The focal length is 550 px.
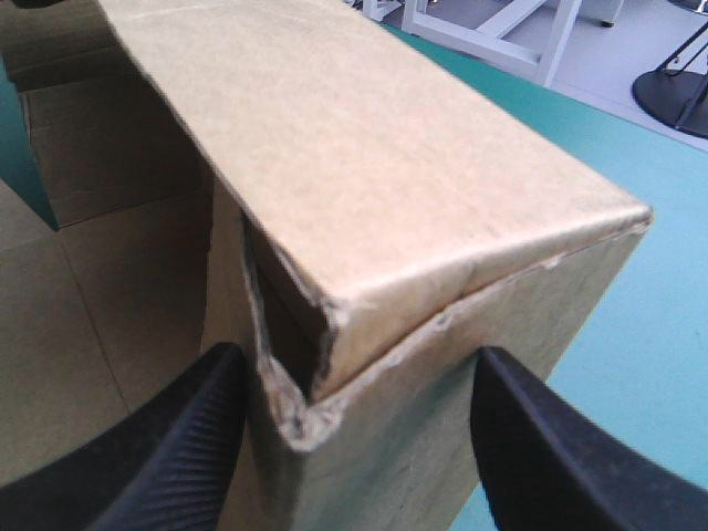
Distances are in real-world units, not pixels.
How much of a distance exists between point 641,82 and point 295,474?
7.754ft

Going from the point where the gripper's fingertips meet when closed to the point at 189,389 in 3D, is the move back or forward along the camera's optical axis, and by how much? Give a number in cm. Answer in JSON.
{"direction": "back", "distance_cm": 2.8}

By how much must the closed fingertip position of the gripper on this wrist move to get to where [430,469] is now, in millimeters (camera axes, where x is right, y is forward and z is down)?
(21, 35, 34)

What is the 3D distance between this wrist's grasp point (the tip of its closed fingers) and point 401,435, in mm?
15

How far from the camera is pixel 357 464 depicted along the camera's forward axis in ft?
0.376

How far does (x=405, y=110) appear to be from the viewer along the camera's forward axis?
14.2cm

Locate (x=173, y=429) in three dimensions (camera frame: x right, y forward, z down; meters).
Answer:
(-0.027, 0.083, 0.029)

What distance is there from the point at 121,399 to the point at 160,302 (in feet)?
0.206

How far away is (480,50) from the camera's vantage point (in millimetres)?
2116

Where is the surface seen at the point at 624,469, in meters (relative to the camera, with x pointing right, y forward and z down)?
(0.037, 0.075, 0.031)

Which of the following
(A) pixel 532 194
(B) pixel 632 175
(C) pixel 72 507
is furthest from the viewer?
(B) pixel 632 175

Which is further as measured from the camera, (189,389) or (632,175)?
(632,175)

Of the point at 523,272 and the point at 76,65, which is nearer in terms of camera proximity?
the point at 523,272

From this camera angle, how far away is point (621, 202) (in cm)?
12.7

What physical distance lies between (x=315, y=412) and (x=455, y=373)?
0.039 m

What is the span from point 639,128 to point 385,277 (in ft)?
1.649

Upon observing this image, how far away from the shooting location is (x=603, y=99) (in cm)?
202.1

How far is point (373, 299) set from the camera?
0.088m

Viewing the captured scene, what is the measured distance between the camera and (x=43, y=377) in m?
0.287

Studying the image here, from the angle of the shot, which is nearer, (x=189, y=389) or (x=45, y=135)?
(x=189, y=389)

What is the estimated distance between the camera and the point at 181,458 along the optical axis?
0.083 m

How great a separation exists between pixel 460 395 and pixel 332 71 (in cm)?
9.2

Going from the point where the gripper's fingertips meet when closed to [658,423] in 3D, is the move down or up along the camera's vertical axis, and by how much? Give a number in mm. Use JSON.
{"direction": "down", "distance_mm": 67}

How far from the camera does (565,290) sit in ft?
0.434

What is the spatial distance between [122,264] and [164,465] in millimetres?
294

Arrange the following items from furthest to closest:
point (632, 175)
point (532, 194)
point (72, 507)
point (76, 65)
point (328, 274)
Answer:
point (632, 175) > point (76, 65) > point (532, 194) > point (328, 274) > point (72, 507)

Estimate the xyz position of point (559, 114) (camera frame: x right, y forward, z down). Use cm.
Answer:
(19.4, 51.6, -11.8)
